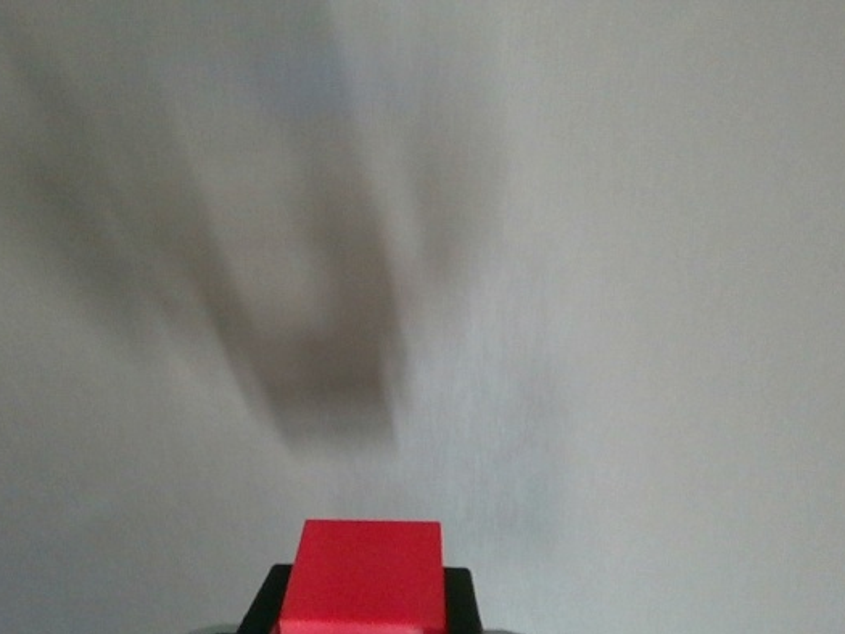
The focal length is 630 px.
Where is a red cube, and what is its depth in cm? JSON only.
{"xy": [362, 623], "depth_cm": 12.6}
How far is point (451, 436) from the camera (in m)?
0.21
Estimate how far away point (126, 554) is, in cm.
22.4
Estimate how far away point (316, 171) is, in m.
0.16
